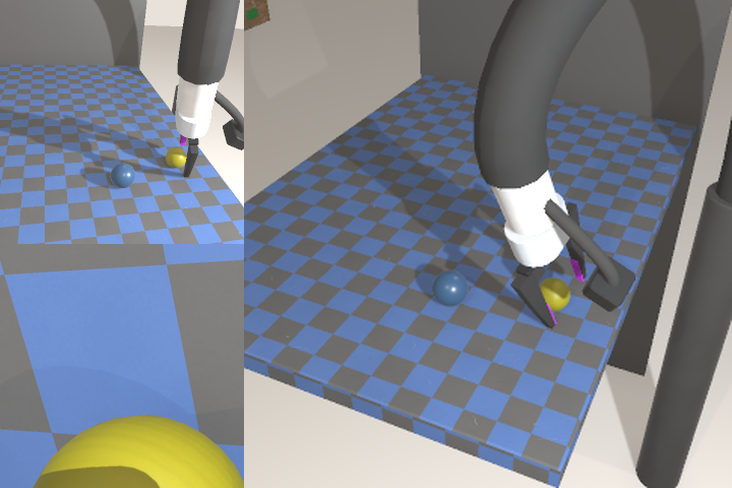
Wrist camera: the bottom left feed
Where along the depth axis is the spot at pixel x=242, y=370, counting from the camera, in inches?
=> 4.2 in
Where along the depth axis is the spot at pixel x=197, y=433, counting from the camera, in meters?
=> 0.105 m
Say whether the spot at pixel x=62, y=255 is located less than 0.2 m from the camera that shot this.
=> yep
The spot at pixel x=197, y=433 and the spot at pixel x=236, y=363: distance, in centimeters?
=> 1.4 cm
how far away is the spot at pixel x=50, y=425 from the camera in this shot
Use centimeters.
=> 13.7 cm
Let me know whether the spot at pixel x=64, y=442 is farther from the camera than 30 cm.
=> nope
